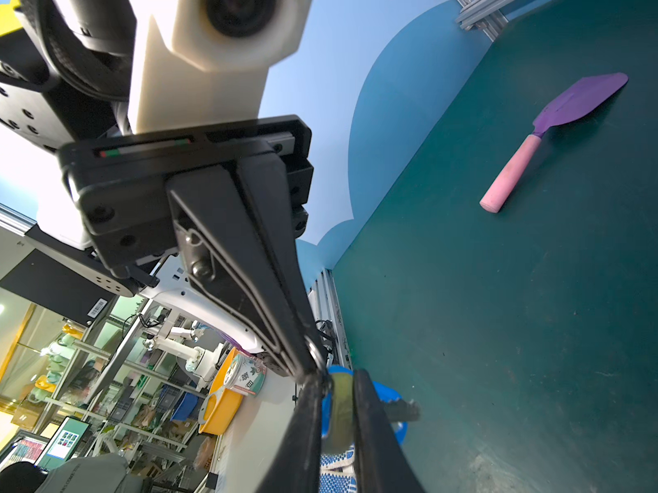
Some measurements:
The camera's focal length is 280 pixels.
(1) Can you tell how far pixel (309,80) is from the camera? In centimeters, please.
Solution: Estimated at 63.4 cm.
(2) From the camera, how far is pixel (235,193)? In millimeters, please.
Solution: Pixel (235,193) sits about 104 mm away.
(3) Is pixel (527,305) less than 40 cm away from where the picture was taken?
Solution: Yes
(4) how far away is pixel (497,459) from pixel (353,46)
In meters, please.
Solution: ~0.717 m
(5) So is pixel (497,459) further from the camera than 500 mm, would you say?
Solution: No
